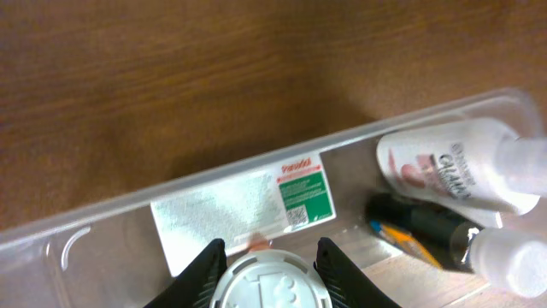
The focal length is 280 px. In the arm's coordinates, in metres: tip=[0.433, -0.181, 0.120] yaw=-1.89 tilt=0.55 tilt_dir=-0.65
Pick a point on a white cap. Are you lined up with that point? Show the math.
White cap: pixel (508, 257)
Spot straight below the gripper: (270, 252)
Offset right in the image ≈ 0.120 m
Offset up in the image ≈ -0.013 m
Image right, in the arm's axes = (cos(yaw), sin(yaw)) = (cos(-1.89), sin(-1.89)) = (-0.314, -0.949)
Image up, in the arm's axes = (-sin(yaw), cos(yaw)) = (0.949, -0.314)
Move = offset right × image right + offset up × image up = 0.120 × (-0.314, -0.949) + (-0.013) × (0.949, -0.314) = (-0.050, -0.110) m
New position = tip + move = (0.433, -0.181) + (-0.050, -0.110) = (0.383, -0.291) m
Distance to move = √((-0.050)² + (-0.110)²) = 0.121 m
Lined up (within 0.02 m)? 0.121 ≥ 0.02, so no
